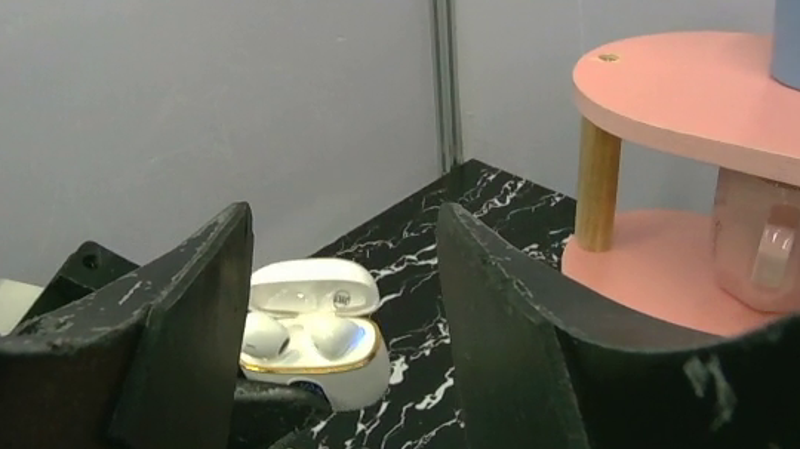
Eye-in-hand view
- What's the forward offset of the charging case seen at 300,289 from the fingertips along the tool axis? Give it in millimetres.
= 12
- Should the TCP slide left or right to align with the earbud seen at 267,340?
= left
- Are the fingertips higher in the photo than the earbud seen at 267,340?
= yes
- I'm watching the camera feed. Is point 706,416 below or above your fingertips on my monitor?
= below
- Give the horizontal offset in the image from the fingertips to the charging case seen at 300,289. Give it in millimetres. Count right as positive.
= -15
